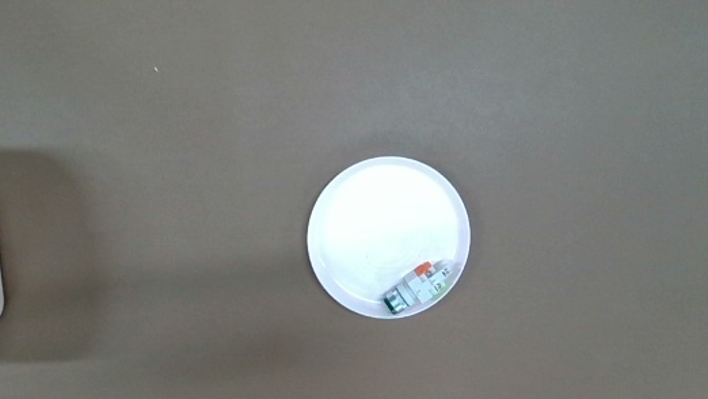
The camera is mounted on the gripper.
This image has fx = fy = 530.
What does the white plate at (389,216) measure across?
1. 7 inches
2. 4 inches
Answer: 1.
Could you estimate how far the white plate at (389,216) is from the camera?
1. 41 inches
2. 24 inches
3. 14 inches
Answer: 2.
